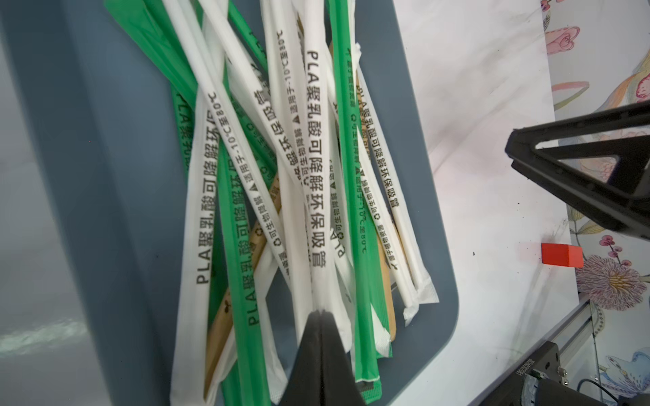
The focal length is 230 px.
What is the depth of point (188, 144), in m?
0.114
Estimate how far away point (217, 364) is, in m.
0.106
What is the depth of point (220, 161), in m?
0.109
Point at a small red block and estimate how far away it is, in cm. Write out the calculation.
Position in the image: (561, 254)
Edge pixels: (541, 253), (583, 257)
Span in pixels = sqrt((583 - 541)^2 + (257 - 253)^2) = 42 px
Actual span: about 6.0 cm
Depth = focal length * actual span / span in pixels = 230 * 6.0 / 42 = 32.9 cm
